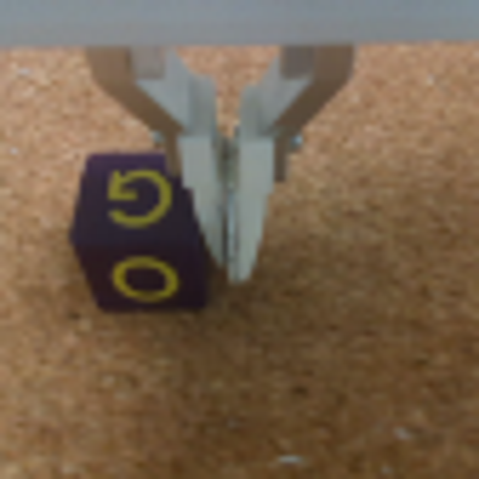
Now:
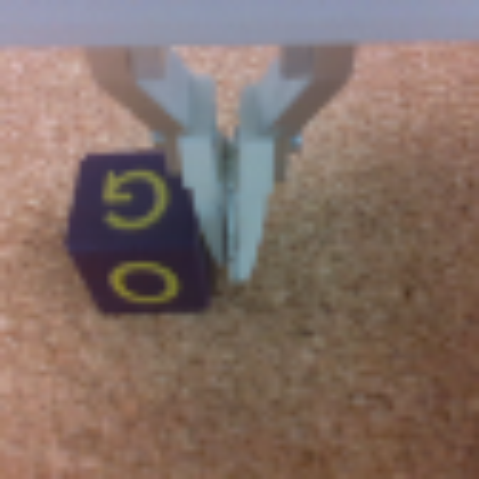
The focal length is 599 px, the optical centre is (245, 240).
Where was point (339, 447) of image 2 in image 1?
[76, 424]
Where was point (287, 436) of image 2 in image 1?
[30, 413]
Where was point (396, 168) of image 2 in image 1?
hidden
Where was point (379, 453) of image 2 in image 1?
[113, 429]
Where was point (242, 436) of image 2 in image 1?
out of view
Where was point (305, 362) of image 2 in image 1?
[66, 344]
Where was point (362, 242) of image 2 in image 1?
hidden
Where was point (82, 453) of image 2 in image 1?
out of view
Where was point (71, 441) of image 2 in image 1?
out of view
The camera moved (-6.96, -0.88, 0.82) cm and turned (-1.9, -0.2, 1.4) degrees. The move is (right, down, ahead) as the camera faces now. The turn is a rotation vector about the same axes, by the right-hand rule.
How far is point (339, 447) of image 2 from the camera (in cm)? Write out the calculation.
In image 1: (76, 424)
Lens distortion: small
Without the rotation = (76, 424) rotated by (1.9, 0.2, -1.4) degrees = (84, 406)
Parallax in x = 84 - 339 = -255 px
Pixels from centre = 84 - 245 = -161 px
Depth = (focal length · move right - pixels from centre · move ahead) / parallax = (599 · (-6.96) - (-161) · 0.82) / (-255) = (-4169.04 - (-132.02)) / (-255) = -4037.02 / (-255) = 15.8 cm
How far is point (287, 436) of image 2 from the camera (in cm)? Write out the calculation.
In image 1: (30, 413)
Lens distortion: small
Without the rotation = (30, 413) rotated by (1.9, 0.2, -1.4) degrees = (38, 397)
Parallax in x = 38 - 287 = -249 px
Pixels from centre = 38 - 245 = -207 px
Depth = (focal length · move right - pixels from centre · move ahead) / parallax = (599 · (-6.96) - (-207) · 0.82) / (-249) = (-4169.04 - (-169.74)) / (-249) = -3999.3 / (-249) = 16.1 cm
